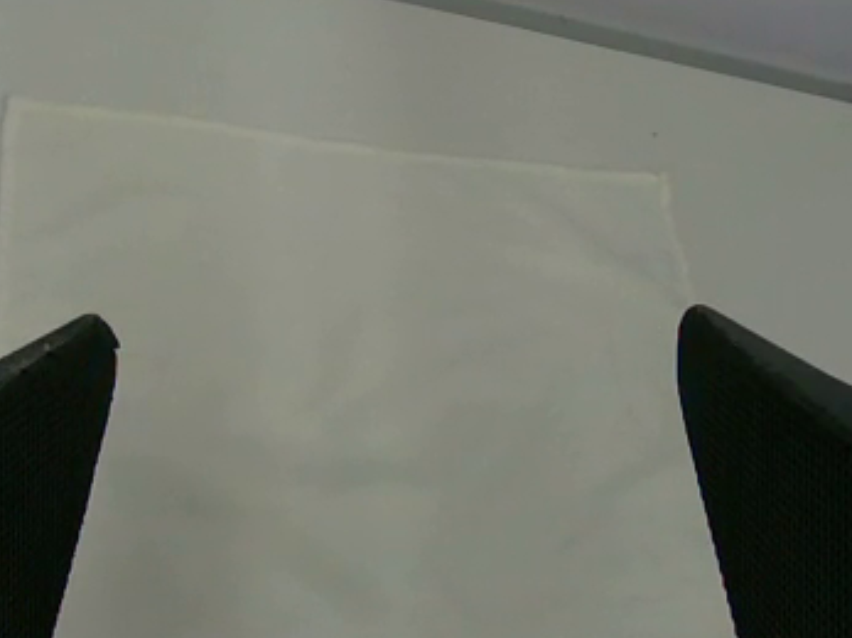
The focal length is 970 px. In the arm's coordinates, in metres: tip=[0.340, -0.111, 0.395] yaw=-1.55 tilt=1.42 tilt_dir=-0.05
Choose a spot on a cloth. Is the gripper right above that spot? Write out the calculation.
Cloth: pixel (396, 545)
Spot straight below the gripper: (55, 622)
Error right in the image ~ 0.178 m
Error up in the image ~ 0.048 m
Image right, in the arm's axes = (cos(yaw), sin(yaw)) = (cos(-1.55), sin(-1.55)) = (0.021, -1.000)
Image up, in the arm's axes = (-sin(yaw), cos(yaw)) = (1.000, 0.021)
Move = error right * image right + error up * image up = 0.178 * (0.021, -1.000) + 0.048 * (1.000, 0.021) = (0.052, -0.177) m
New position = tip + move = (0.340, -0.111) + (0.052, -0.177) = (0.392, -0.288) m
Distance to move = sqrt(0.052**2 + (-0.177)**2) = 0.184 m
Lined up (within 0.02 m)? 0.184 >= 0.02, so no
